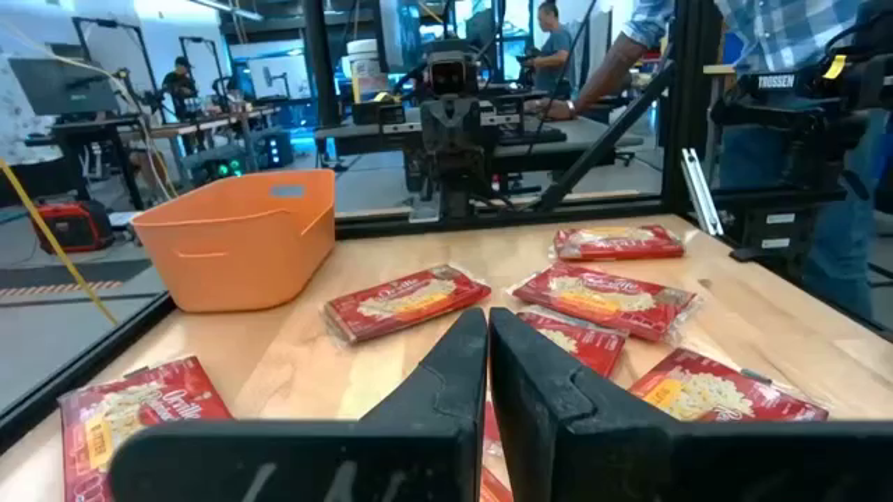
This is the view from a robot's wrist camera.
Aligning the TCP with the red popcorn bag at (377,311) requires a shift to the left.
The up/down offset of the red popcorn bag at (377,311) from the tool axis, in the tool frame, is 16.6 cm down.
